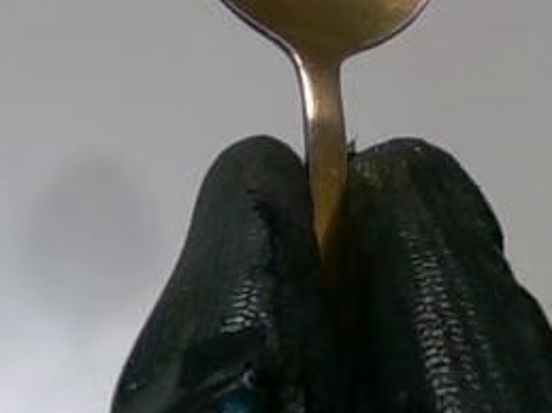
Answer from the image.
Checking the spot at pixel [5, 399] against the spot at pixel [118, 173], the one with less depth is the spot at pixel [5, 399].
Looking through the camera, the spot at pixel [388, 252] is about 8 centimeters away.
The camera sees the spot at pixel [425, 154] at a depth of 9 centimeters.
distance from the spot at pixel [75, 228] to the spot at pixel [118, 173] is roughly 3 centimeters
